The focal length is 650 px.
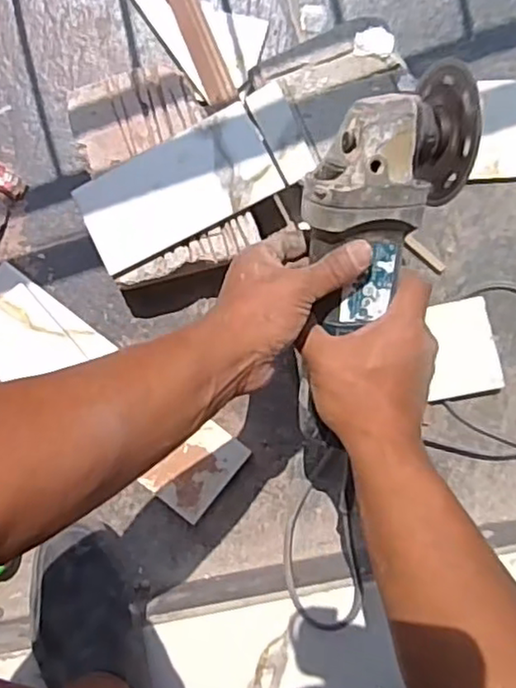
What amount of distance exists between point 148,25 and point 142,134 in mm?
151

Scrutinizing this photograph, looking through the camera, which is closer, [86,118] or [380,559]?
[380,559]

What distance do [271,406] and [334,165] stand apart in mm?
309

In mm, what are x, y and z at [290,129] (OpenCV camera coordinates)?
(22, -196, 612)

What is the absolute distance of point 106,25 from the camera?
26.64 inches

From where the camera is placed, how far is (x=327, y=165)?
477 mm

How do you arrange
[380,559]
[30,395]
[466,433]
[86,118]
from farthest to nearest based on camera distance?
1. [466,433]
2. [86,118]
3. [380,559]
4. [30,395]

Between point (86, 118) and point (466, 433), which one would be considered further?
point (466, 433)

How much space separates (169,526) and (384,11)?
22.67 inches

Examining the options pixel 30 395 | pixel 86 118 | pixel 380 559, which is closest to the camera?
pixel 30 395

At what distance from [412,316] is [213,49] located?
1.207ft

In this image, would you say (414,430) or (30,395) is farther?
(414,430)

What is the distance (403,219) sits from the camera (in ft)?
1.509

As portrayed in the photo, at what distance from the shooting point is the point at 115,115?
1.995 feet

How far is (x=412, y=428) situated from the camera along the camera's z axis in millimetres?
462

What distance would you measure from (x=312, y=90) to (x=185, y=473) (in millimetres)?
401

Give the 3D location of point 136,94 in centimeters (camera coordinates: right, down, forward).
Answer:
(-12.0, -23.8, 60.7)

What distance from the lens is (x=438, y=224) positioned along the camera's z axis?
2.319 feet

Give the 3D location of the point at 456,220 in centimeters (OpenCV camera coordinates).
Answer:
(18.8, -12.4, 70.8)

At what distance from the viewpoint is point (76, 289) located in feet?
2.280

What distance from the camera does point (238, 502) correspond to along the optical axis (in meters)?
0.713

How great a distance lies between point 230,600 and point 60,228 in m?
0.427

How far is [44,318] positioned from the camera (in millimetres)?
679
